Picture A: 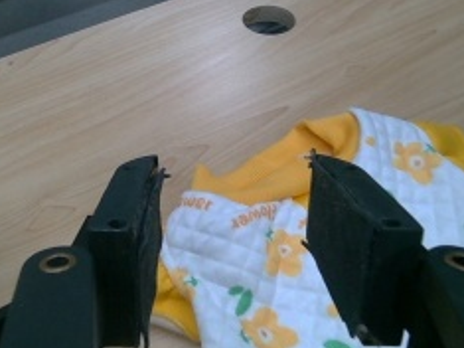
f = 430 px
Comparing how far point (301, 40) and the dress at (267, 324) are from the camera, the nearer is the dress at (267, 324).
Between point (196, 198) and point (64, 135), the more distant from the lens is point (64, 135).
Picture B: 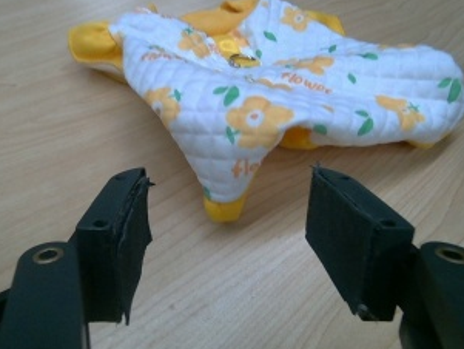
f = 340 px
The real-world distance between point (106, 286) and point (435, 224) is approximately 20.2 centimeters.
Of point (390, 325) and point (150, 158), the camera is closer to point (390, 325).
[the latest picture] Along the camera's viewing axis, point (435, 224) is 20.9 centimeters out.
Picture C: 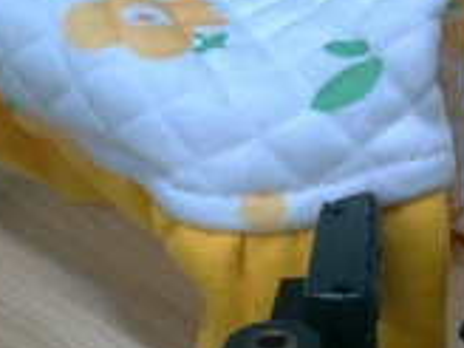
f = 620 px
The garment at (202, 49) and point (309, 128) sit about 3.1 centimeters from each other.
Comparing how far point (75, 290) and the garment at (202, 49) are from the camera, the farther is point (75, 290).
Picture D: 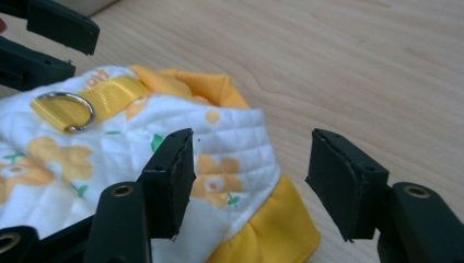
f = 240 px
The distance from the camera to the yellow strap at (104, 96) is 12.4 centimeters.
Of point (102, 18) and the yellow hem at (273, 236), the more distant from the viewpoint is point (102, 18).
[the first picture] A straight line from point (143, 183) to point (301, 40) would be 32.7 centimeters long.
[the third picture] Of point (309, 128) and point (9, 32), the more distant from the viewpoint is point (9, 32).
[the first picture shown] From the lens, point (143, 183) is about 8.8 centimeters away.
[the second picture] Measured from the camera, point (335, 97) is 19.2 centimeters away.
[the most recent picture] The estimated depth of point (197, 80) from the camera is 15.7 centimeters.
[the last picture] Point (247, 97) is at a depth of 18.9 centimeters.
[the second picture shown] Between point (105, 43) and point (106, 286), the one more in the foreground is point (106, 286).
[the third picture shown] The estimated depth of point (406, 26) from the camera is 11.0 centimeters.
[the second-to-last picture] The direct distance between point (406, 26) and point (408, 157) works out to 2.5 centimeters.
